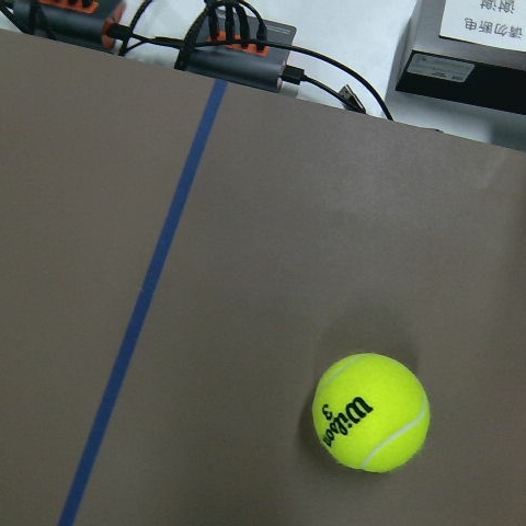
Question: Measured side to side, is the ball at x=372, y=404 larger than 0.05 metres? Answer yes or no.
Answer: yes

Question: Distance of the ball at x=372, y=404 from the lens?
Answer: approx. 0.276 metres

